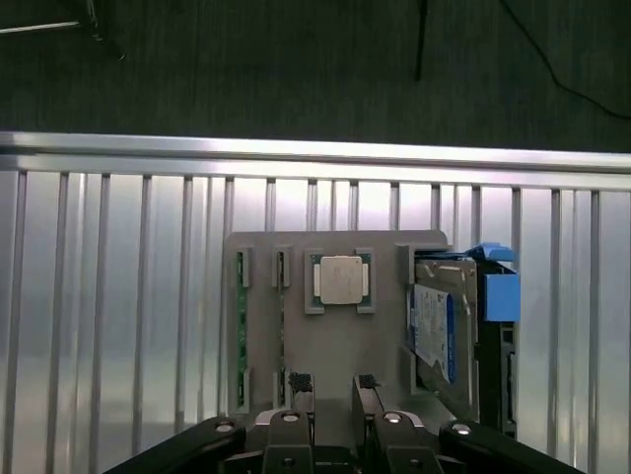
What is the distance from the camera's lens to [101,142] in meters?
0.373

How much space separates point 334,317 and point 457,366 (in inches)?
5.54

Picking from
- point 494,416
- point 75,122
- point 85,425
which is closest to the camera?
point 494,416

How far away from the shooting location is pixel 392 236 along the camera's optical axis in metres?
0.370

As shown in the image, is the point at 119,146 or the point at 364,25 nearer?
the point at 119,146

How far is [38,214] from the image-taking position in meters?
0.369

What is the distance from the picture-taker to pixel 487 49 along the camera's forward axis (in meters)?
1.272

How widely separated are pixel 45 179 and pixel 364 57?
1.110m

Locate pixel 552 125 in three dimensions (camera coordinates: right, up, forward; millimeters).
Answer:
(783, 380, 1264)

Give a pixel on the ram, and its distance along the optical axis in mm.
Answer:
(239,335), 341 mm

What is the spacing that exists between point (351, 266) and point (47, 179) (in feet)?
0.993

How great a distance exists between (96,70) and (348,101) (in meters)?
0.803

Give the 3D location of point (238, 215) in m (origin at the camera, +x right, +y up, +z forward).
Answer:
(-0.073, 0.025, 0.373)

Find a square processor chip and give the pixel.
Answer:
(340, 278)

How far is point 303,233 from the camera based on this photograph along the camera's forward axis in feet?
1.205

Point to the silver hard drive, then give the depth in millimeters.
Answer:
[433, 332], 286 millimeters

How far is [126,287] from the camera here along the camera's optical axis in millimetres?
369

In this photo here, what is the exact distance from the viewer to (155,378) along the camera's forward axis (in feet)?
1.205

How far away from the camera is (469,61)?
126.6cm
